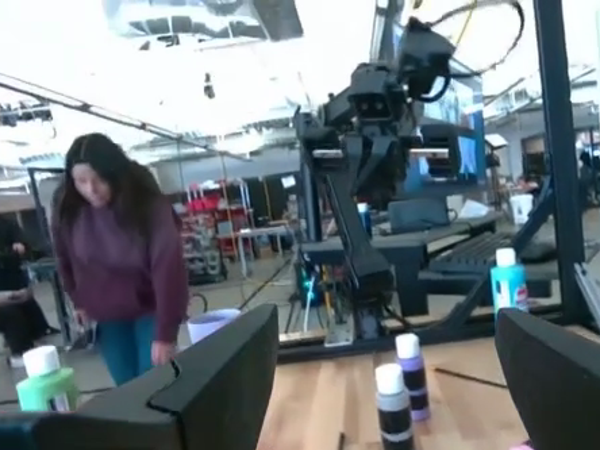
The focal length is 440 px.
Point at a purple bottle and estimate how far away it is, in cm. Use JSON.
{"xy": [408, 353], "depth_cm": 50.4}
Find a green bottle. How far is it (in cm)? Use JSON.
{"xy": [49, 387], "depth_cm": 42.9}
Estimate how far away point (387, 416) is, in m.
0.430
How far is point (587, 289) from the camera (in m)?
0.683
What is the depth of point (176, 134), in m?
4.287
